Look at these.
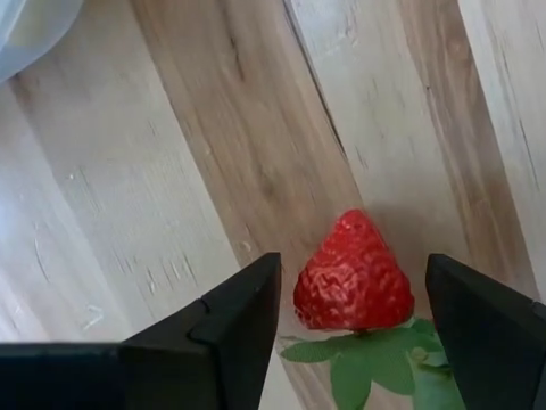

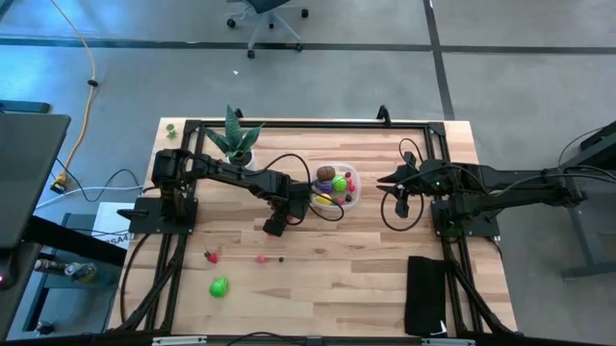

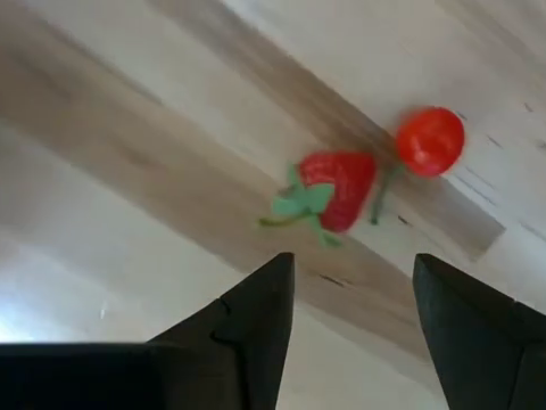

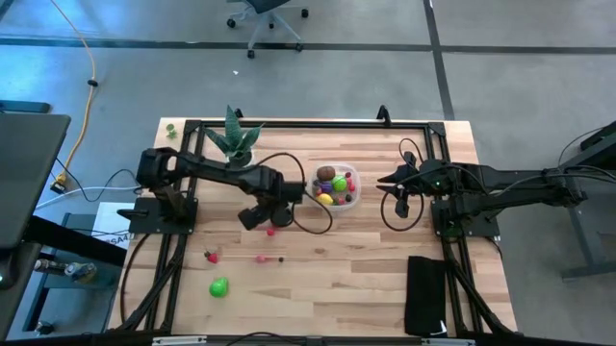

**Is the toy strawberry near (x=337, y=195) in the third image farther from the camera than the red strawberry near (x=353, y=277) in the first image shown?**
Yes

